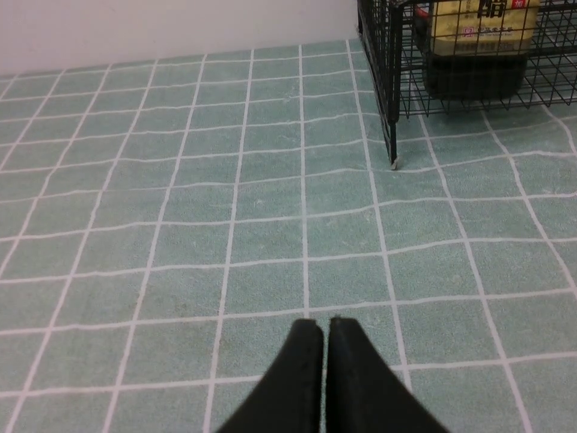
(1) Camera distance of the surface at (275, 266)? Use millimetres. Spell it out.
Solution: three hundred twenty-five millimetres
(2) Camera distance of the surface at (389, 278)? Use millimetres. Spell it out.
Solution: three hundred nine millimetres
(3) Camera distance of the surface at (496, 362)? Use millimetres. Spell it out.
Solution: two hundred sixty millimetres
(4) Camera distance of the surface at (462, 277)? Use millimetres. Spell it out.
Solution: three hundred three millimetres
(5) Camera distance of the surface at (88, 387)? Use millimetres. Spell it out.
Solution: two hundred seventy-four millimetres
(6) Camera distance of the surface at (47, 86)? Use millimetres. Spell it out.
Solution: five hundred forty-three millimetres
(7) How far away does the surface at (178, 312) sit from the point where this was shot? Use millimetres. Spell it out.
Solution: three hundred five millimetres
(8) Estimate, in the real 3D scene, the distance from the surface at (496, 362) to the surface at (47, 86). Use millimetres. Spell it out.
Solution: four hundred eighty-one millimetres
